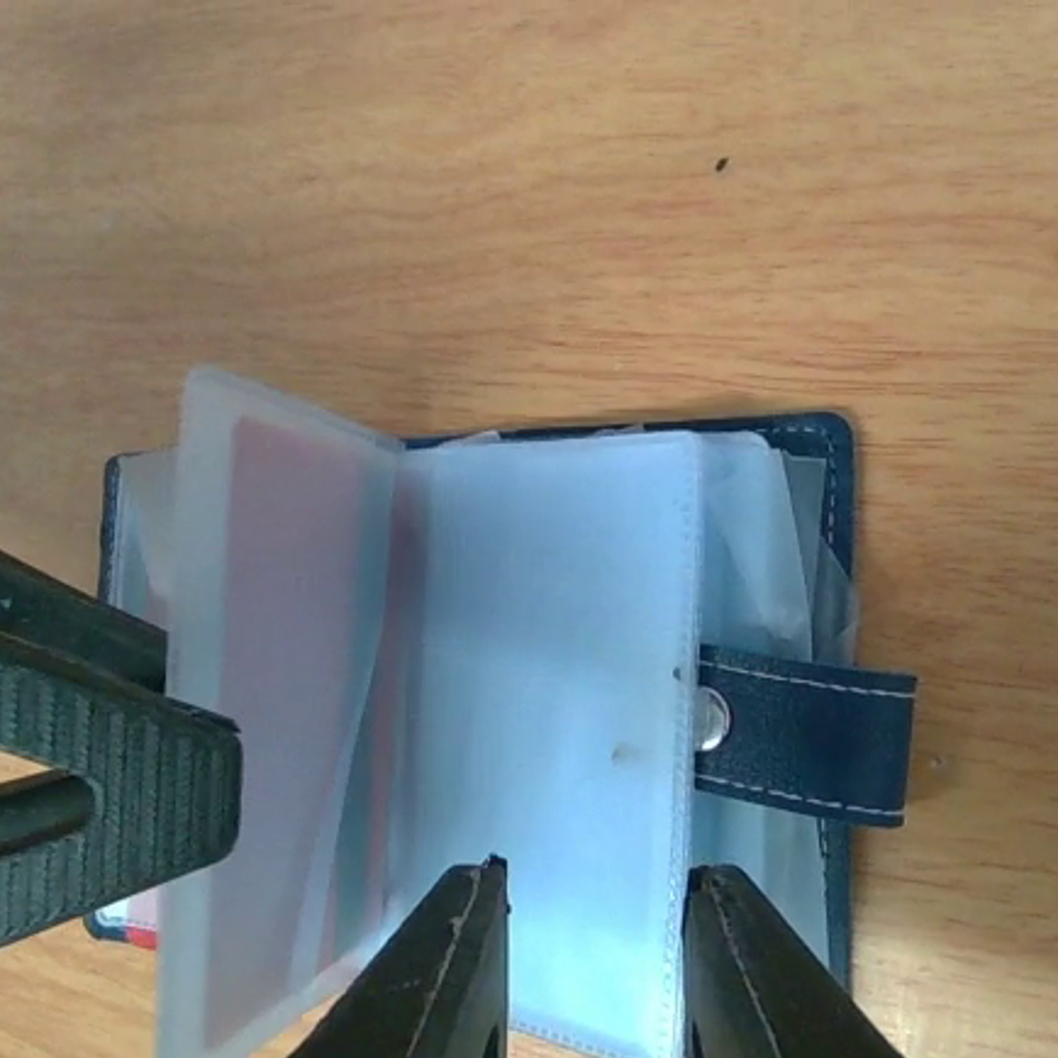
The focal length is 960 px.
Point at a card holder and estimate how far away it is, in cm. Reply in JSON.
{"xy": [532, 647], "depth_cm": 15.5}
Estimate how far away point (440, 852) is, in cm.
16.1
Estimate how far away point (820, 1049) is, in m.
0.060
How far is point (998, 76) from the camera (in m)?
0.147
